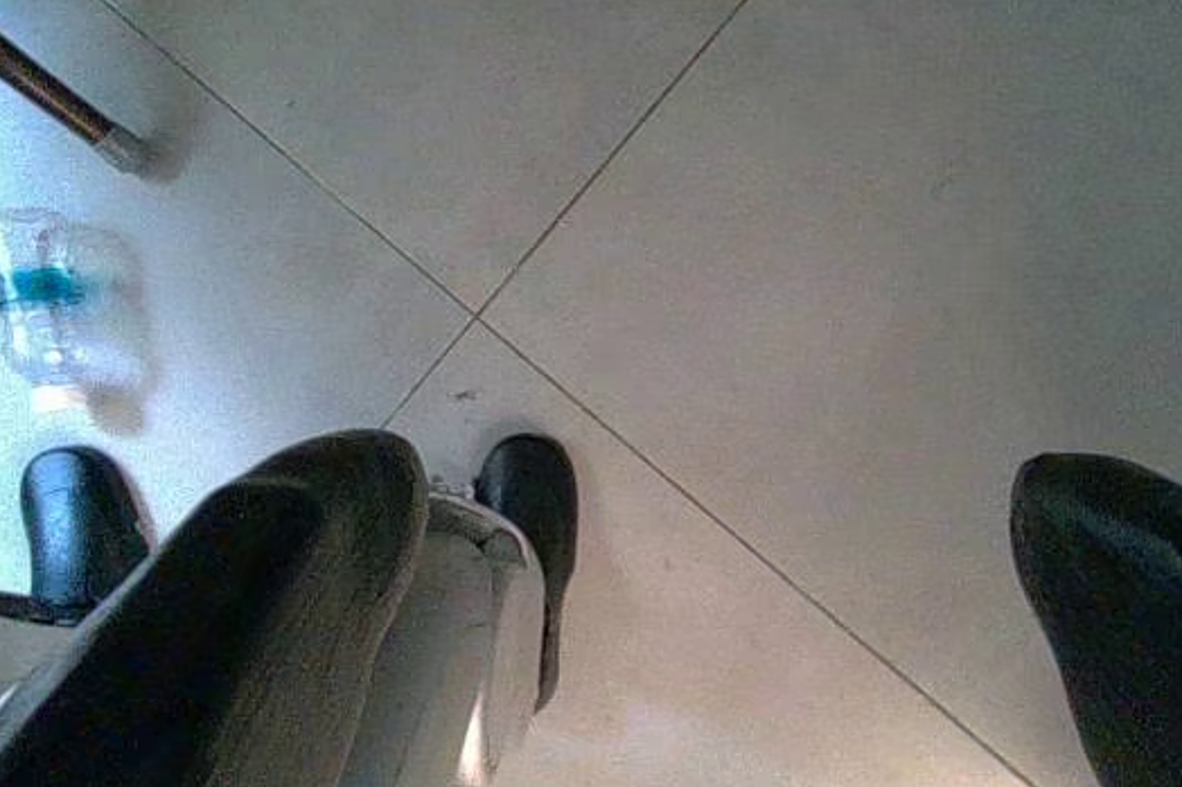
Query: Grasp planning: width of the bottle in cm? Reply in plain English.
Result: The span of the bottle from edge to edge is 8.0 centimeters.
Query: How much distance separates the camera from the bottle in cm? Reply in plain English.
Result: Looking through the camera, the bottle is about 60.6 centimeters away.
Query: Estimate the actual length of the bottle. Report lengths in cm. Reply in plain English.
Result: The length of the bottle is about 13.3 centimeters.
